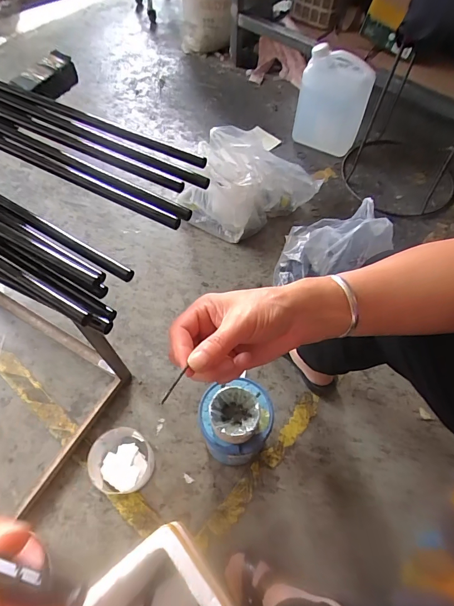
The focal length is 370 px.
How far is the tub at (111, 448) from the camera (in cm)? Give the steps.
Edge pixels: (87, 462), (155, 462)
True span ≈ 13.3 cm
Span in pixels = 155 − 87 = 68 px
Depth = focal length × true span / span in pixels = 370 × 13.3 / 68 = 72.4 cm
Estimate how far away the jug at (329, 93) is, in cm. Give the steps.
Edge pixels: (348, 51), (315, 149)
True span ≈ 32.3 cm
Span in pixels = √((348 − 315)² + (149 − 51)²) = 103 px
Depth = focal length × true span / span in pixels = 370 × 32.3 / 103 = 116.0 cm
